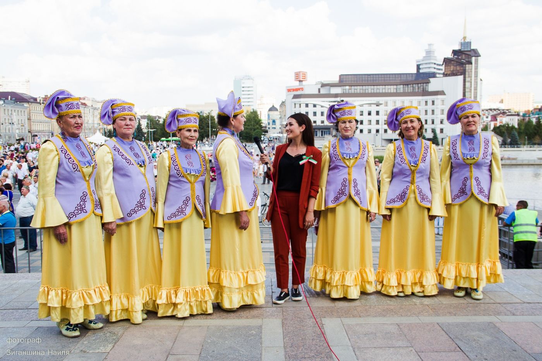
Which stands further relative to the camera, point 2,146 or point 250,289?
point 2,146

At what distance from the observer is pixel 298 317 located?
4.94 m

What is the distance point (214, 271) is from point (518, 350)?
3.07 m

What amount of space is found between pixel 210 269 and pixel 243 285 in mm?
437

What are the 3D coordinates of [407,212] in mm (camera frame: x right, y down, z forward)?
(1644, 386, 5574)

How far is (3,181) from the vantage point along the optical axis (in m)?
15.6

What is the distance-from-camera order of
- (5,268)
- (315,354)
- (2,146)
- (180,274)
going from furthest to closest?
(2,146), (5,268), (180,274), (315,354)

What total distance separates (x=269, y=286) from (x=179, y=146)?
222 centimetres

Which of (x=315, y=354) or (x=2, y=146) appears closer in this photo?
(x=315, y=354)

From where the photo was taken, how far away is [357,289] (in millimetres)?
5461

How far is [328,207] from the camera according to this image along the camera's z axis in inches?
218

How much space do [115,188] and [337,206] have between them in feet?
8.21

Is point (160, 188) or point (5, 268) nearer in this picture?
point (160, 188)

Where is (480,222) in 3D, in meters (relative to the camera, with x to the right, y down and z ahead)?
(2.53, 0.51, 5.61)

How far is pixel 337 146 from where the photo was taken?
5.56 meters

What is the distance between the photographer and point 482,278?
5.53 meters

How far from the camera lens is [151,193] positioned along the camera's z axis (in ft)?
16.3

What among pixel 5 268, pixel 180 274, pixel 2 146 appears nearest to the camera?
pixel 180 274

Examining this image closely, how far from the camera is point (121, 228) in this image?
15.7ft

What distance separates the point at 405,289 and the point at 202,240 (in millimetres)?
2514

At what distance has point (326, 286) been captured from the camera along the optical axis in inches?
221

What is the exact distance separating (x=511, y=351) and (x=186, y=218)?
10.9ft

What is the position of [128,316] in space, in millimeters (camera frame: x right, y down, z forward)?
(-1507, 1439, 4914)
